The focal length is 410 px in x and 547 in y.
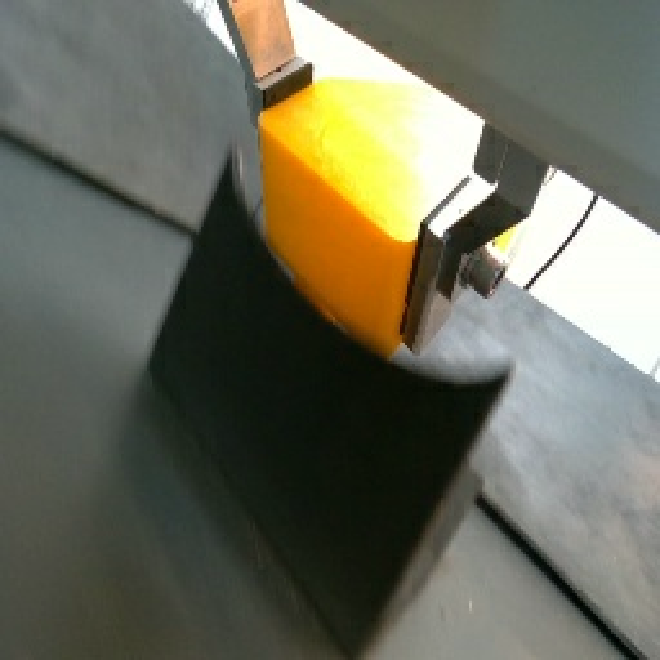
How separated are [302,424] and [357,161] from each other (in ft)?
0.273

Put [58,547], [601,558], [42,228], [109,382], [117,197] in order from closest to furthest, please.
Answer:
[58,547] < [109,382] < [42,228] < [601,558] < [117,197]

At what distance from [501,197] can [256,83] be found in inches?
4.43

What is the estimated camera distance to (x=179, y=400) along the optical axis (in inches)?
6.23

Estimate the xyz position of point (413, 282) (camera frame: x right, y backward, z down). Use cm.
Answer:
(3.3, -14.6, -1.4)

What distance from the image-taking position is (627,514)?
299 mm

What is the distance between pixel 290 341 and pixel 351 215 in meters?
0.044

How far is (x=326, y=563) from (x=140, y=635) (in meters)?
0.054

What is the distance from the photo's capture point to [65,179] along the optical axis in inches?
11.88

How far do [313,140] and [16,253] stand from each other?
0.434 ft

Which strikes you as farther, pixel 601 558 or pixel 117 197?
pixel 117 197

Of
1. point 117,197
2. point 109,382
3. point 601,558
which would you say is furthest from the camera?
point 117,197

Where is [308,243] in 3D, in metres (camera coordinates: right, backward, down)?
(-0.006, -0.167, -0.028)

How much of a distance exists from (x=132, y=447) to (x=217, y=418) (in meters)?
0.031

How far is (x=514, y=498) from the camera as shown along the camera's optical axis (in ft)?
0.999

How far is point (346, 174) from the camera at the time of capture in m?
0.158

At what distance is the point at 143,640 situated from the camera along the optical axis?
0.269 feet

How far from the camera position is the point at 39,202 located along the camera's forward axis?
0.234m

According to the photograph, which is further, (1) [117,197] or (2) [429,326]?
(1) [117,197]

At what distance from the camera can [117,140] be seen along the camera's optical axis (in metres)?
0.345

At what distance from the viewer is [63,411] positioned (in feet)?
0.385

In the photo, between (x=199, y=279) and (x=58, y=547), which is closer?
(x=58, y=547)

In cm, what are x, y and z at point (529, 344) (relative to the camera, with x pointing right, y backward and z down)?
(20.0, -38.8, 0.8)
